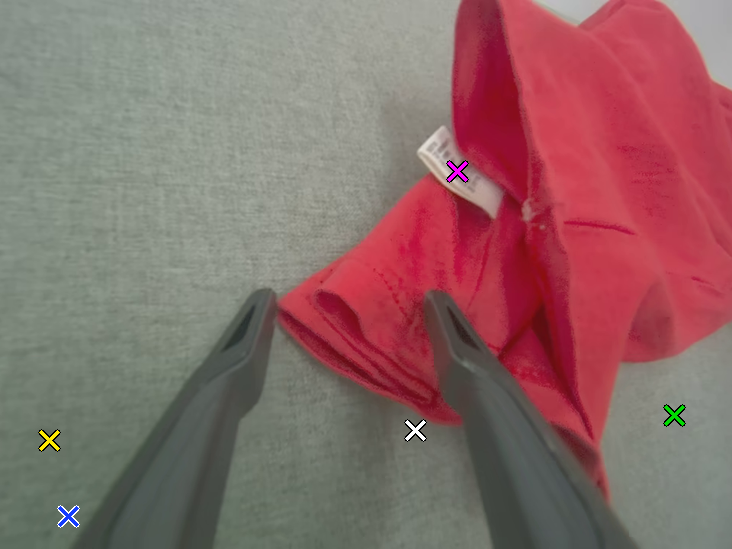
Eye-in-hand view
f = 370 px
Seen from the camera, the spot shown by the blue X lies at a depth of 2.8 inches.
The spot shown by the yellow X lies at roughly 2.9 inches from the camera.
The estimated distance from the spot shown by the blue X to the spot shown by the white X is 3.6 inches.
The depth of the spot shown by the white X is 4.5 inches.
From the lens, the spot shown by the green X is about 7.1 inches away.
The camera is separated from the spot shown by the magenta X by 5.1 inches.
